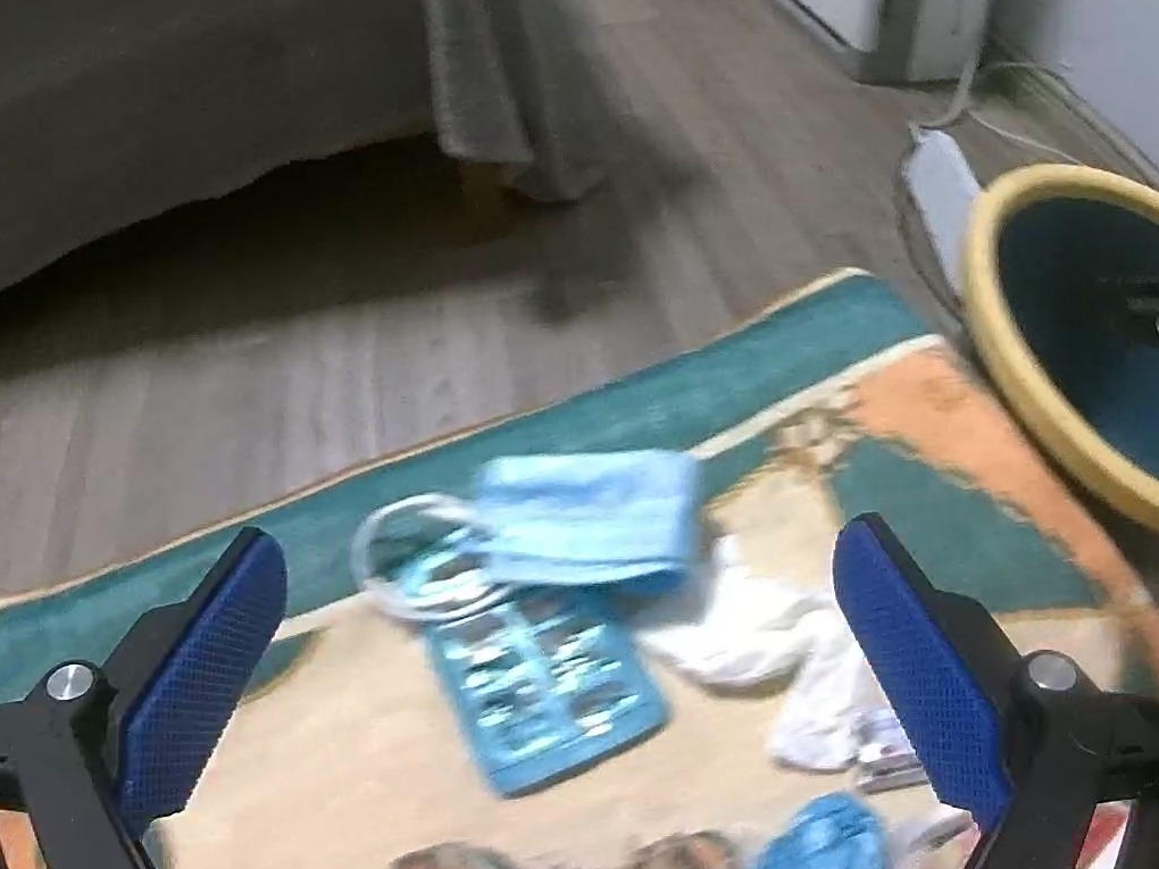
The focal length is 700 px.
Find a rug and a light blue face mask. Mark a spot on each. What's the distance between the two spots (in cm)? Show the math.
Rug: at (359, 746), depth ≈ 21.4 cm
Light blue face mask: at (586, 514), depth ≈ 23.8 cm
Gap across the image ≈ 11.9 cm
Depth gap = 23.8 - 21.4 = 2.4 cm
Straight-line distance = √(gap across the image² + depth gap²) = √(11.9² + 2.4²) = 12.1 cm
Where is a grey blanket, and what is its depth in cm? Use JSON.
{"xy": [109, 42], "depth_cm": 49.4}
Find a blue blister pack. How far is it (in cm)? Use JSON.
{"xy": [547, 684], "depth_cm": 22.1}
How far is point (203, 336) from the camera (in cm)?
68.0
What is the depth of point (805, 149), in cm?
82.1
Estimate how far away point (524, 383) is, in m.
0.613
